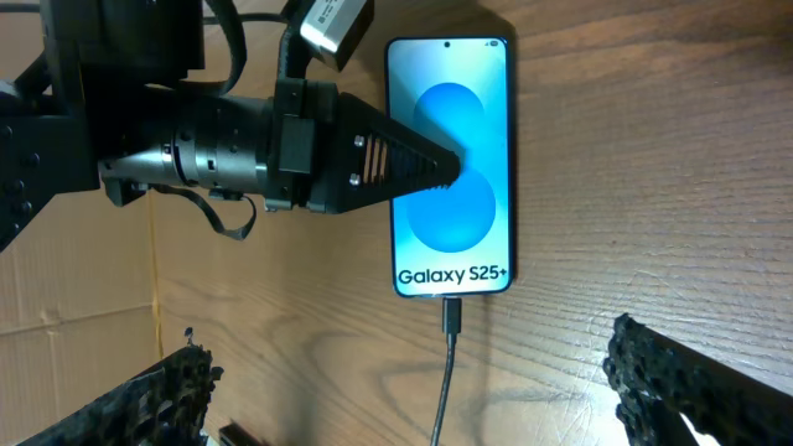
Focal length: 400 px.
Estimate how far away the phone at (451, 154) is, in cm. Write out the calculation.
Actual span: about 15.8 cm
Edge pixels: (448, 38), (456, 294)
Apparent span = sqrt((456 - 448)^2 + (294 - 38)^2) = 256 px
Depth = focal length * actual span / apparent span = 400 * 15.8 / 256 = 24.7 cm
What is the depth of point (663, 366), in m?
0.074
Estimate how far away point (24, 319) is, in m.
0.717
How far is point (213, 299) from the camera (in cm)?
62.9
